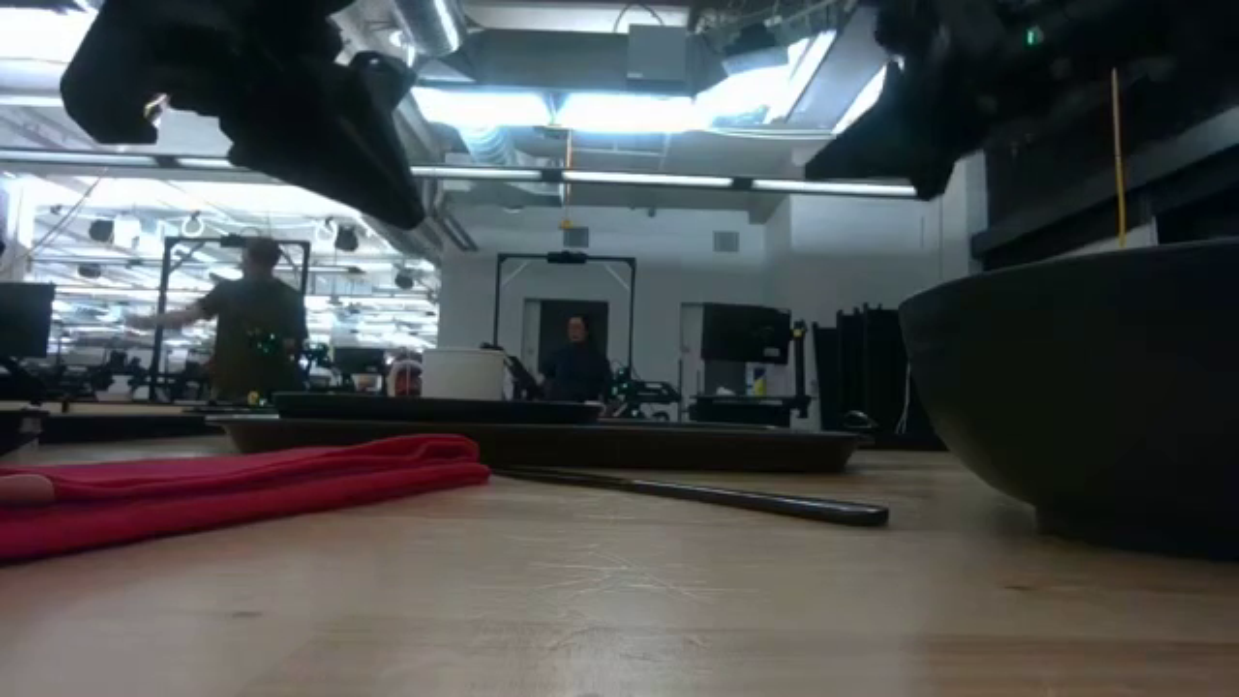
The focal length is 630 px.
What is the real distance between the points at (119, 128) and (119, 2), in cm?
4.0
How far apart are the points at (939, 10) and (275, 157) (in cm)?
32.1
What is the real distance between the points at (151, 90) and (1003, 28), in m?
0.357
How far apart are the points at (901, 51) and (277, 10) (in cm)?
37.3
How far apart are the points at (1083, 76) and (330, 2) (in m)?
0.406
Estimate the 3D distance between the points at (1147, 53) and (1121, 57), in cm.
2.1
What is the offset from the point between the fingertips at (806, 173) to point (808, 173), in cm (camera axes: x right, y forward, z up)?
0.0, -0.5, -0.1
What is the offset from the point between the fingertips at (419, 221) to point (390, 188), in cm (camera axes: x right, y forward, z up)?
-1.0, -1.2, 1.3
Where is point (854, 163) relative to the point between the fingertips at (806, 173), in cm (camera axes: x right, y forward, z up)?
2.4, -2.1, 0.0
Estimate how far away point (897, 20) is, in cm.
40.0
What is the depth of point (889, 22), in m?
0.408
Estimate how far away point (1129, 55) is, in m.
0.357
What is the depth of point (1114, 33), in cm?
34.7
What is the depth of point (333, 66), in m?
0.274
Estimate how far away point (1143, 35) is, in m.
0.348
